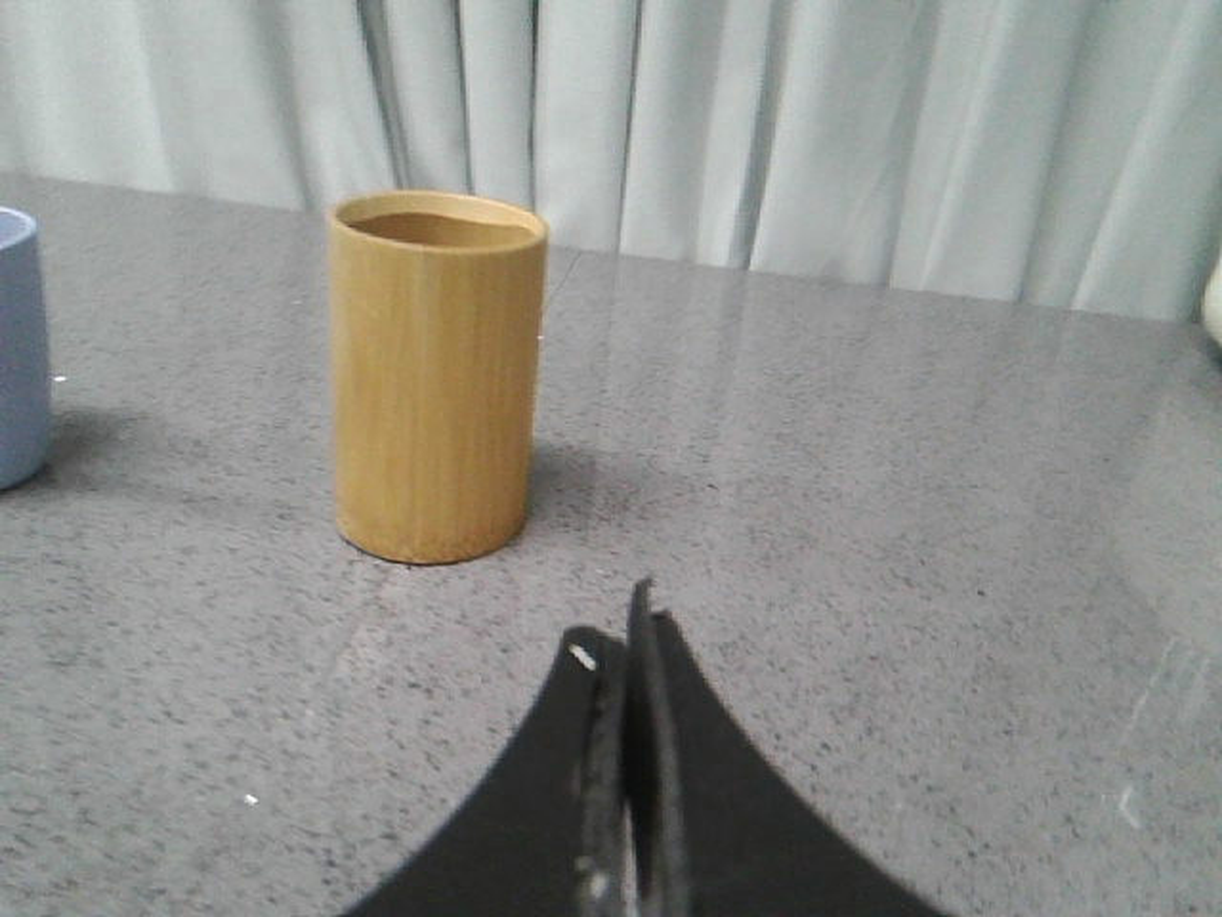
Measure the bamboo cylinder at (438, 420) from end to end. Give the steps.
True size ≈ 14.9 cm
Edges: (438, 191), (438, 562)
Size in pixels = 562 - 191 = 371 px
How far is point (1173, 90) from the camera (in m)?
0.659
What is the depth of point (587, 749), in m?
0.083
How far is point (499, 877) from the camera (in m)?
0.065
